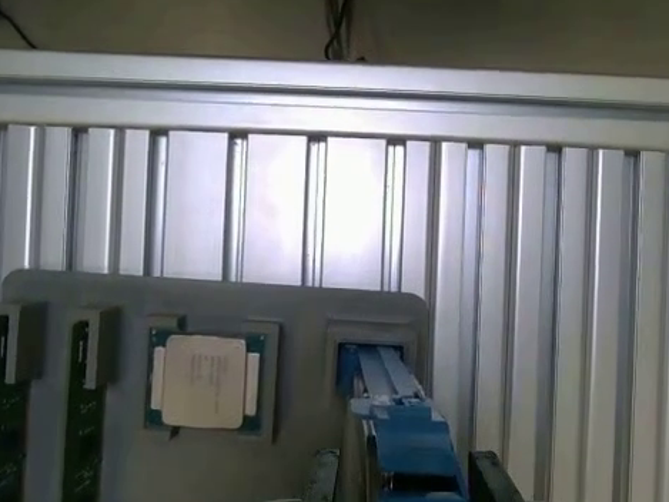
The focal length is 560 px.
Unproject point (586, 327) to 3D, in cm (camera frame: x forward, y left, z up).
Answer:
(27.7, -12.7, -3.9)

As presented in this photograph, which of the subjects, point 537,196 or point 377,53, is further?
point 377,53

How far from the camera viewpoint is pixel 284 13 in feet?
3.775

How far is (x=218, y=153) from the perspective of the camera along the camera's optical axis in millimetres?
282

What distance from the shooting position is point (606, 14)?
1151mm

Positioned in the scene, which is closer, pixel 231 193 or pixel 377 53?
pixel 231 193

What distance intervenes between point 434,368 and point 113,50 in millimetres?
1104

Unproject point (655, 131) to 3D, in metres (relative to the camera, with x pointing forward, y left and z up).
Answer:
(0.278, -0.164, 0.061)

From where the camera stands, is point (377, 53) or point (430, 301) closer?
point (430, 301)

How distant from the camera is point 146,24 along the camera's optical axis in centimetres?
115.0

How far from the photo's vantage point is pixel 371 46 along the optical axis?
114.8 cm

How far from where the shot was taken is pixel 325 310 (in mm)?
271

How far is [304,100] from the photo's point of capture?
282 mm

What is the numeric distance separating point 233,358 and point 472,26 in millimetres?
1083

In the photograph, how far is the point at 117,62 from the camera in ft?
0.922

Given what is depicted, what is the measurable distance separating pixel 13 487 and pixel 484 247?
0.250 m

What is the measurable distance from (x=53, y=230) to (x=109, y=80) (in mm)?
79
